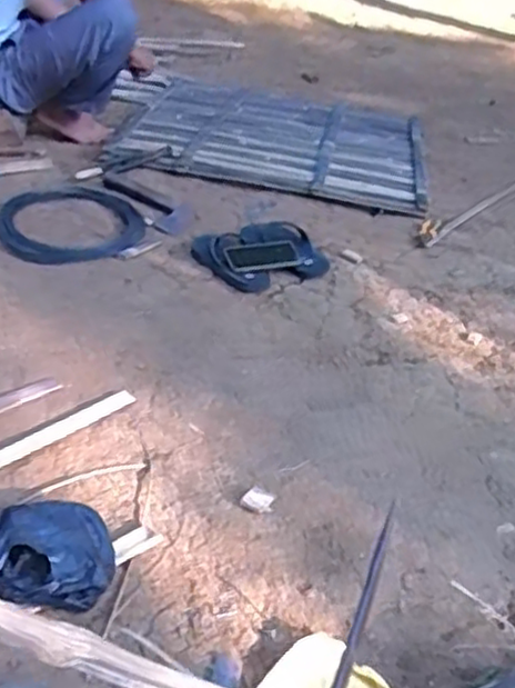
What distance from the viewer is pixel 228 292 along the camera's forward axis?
1.616 m

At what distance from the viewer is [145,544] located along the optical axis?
1.024 m

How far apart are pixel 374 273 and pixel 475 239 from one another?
0.400 metres

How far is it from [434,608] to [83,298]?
0.935 m

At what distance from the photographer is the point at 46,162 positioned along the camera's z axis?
2075 millimetres

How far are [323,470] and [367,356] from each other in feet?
1.195

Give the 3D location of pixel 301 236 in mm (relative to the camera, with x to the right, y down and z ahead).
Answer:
(99, -243, 1793)

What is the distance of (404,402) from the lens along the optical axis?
1.385 meters

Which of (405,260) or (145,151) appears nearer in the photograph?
(405,260)

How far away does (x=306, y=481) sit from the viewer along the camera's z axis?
1.177 metres

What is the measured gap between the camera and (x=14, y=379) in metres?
1.341

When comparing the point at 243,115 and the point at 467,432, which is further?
the point at 243,115

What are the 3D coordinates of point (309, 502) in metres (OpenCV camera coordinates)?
(0.077, 0.240, 1.140)

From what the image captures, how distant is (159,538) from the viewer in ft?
3.389

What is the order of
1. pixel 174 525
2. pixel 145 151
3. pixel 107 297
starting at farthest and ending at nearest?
pixel 145 151 → pixel 107 297 → pixel 174 525

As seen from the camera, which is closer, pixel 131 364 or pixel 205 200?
pixel 131 364

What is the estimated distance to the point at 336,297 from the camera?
64.71 inches

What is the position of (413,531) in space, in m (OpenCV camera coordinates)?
(0.224, 0.271, 1.093)

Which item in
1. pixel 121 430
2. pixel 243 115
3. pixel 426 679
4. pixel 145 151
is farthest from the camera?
pixel 243 115

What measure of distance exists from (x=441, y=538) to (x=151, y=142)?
1.506 meters

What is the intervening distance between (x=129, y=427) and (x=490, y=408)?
65.0 centimetres

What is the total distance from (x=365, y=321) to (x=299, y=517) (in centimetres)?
58.2

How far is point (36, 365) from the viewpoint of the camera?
1.385 metres
